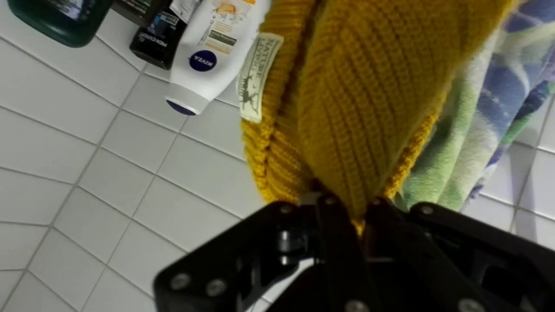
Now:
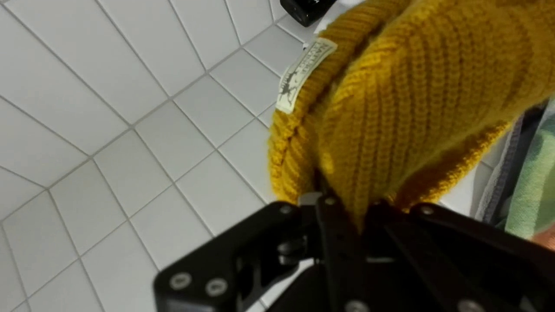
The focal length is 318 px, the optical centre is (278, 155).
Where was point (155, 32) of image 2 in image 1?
[20, 144]
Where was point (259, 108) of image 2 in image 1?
[154, 164]
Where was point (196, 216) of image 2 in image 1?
[134, 288]
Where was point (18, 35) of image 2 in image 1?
out of view
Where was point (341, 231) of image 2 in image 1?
on the gripper
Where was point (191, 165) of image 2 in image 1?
[114, 242]
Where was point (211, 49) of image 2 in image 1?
[89, 126]
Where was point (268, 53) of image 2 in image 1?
[145, 106]
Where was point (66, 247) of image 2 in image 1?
out of view
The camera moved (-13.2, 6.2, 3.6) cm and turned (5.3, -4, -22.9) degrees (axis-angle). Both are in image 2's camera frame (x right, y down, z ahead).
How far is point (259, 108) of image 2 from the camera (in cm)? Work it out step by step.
Match in image 1: (154, 164)
Lens distortion: small
With the camera's turn undone = (154, 164) rotated by (-5.3, 4, 22.9) degrees = (179, 149)
Shift in x = 179 - 259 = -80 px
Pixels from centre = 179 - 278 = -99 px
Depth = (focal length * move right - pixels from centre * move ahead) / shift = (318 * (-13.2) - (-99) * 3.6) / (-80) = (-4197.6 - (-356.4)) / (-80) = -3841.2 / (-80) = 48.0 cm
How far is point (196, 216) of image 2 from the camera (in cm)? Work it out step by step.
Match in image 1: (134, 288)
Lens distortion: small
With the camera's turn undone = (134, 288) rotated by (-5.3, 4, 22.9) degrees = (109, 254)
Shift in x = 109 - 196 = -87 px
Pixels from centre = 109 - 278 = -169 px
Depth = (focal length * move right - pixels from centre * move ahead) / shift = (318 * (-13.2) - (-169) * 3.6) / (-87) = (-4197.6 - (-608.4)) / (-87) = -3589.2 / (-87) = 41.3 cm
